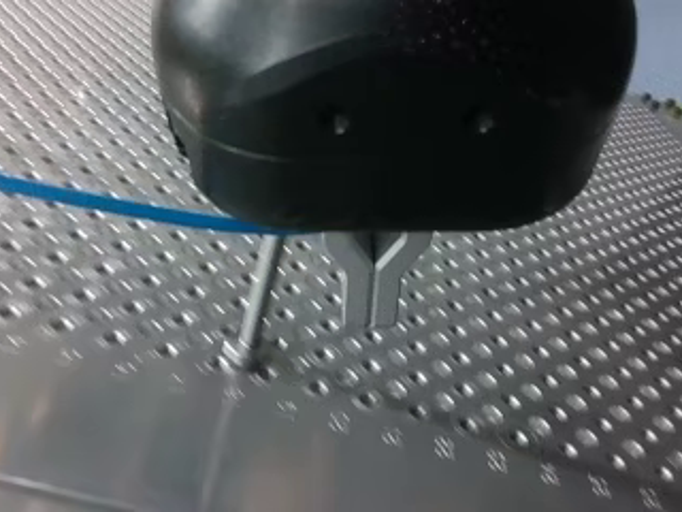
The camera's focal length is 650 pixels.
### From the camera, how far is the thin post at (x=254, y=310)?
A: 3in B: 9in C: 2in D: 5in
B

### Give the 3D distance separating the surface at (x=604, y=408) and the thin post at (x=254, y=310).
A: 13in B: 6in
B

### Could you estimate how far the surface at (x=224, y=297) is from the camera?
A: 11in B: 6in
A

